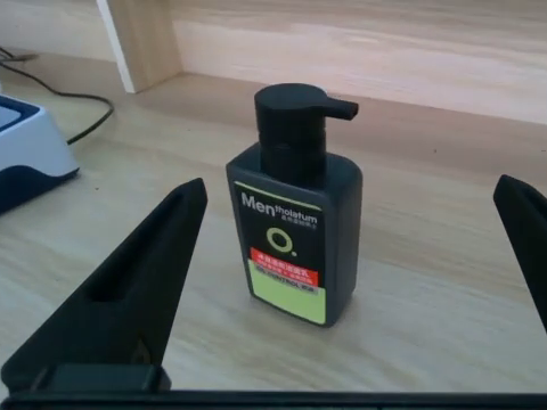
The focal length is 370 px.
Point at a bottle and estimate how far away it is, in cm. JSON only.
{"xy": [296, 228], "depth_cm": 19.1}
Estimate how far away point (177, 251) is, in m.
0.10
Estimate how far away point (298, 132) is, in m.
0.17
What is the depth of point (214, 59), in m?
0.55
